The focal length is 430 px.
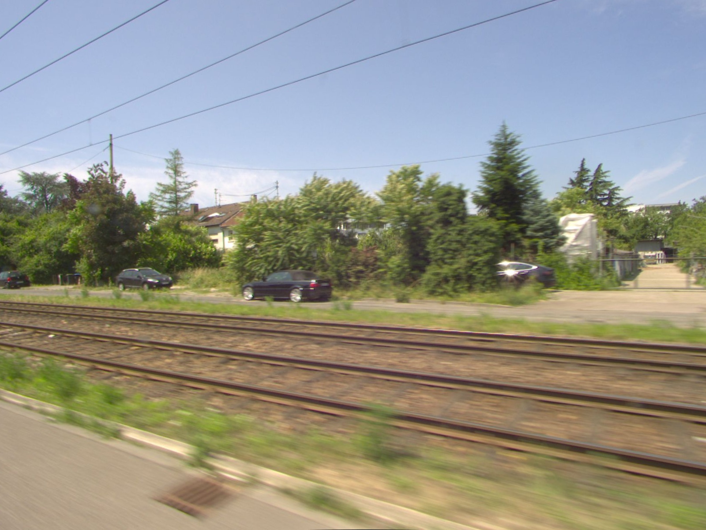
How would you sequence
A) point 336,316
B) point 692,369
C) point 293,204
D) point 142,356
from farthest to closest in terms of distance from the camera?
1. point 293,204
2. point 336,316
3. point 142,356
4. point 692,369

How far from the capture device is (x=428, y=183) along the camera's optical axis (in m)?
20.5

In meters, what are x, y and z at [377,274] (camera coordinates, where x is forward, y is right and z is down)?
(19.92, 1.13, 0.42)

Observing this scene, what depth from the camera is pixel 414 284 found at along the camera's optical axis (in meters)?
19.2

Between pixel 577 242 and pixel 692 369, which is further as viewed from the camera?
pixel 577 242

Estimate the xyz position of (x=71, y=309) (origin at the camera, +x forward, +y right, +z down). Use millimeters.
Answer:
(16844, -10803, 1653)

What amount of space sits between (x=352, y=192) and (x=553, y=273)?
10.3 m

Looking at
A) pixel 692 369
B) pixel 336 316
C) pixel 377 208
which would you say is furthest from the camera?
pixel 377 208

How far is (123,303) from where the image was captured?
17.6m

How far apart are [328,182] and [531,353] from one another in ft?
56.4

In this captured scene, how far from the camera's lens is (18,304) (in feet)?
65.2

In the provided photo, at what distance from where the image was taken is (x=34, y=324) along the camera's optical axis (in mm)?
12601

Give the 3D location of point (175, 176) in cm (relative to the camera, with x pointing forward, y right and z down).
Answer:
(4859, -1959, -935)

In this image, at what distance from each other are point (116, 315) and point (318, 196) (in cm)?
1048

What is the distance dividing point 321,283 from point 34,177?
77505 mm

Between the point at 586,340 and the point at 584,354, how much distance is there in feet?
4.14

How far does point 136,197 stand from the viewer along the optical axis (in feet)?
113

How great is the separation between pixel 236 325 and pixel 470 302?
951cm

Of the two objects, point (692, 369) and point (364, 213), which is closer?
point (692, 369)

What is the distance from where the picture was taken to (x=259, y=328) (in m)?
10.00

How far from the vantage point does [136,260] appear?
38.8m

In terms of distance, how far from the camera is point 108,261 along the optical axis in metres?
33.2

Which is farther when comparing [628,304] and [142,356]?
[628,304]
